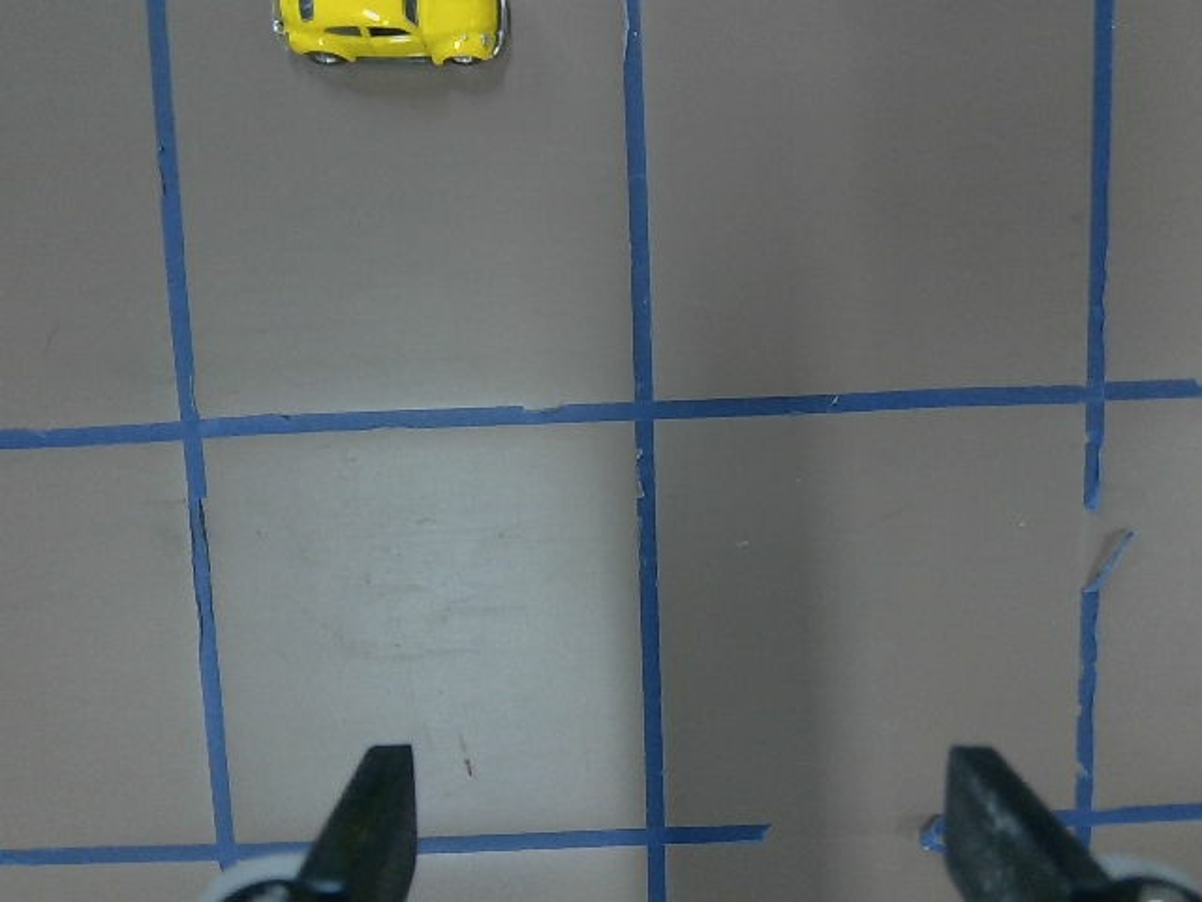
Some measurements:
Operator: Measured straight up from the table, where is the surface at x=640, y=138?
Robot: about 0.0 centimetres
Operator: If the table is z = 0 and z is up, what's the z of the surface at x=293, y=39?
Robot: about 2.0 centimetres
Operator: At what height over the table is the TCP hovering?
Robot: about 31.2 centimetres
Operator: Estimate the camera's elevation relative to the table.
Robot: about 46.5 centimetres
